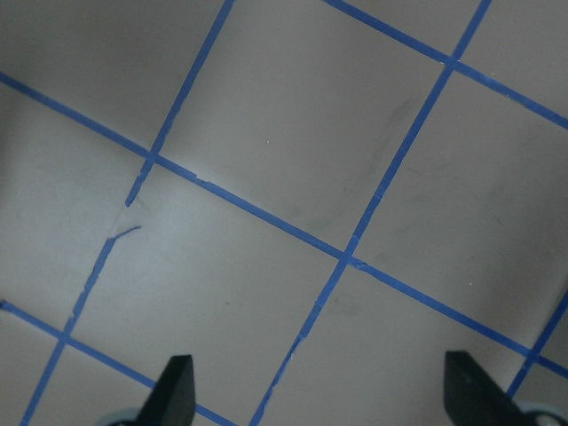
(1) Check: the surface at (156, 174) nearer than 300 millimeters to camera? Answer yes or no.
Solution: no
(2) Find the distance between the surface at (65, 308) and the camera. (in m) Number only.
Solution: 0.487
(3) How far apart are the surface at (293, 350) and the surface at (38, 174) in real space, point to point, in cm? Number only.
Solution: 35.8
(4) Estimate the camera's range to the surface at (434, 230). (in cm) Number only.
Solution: 45.9
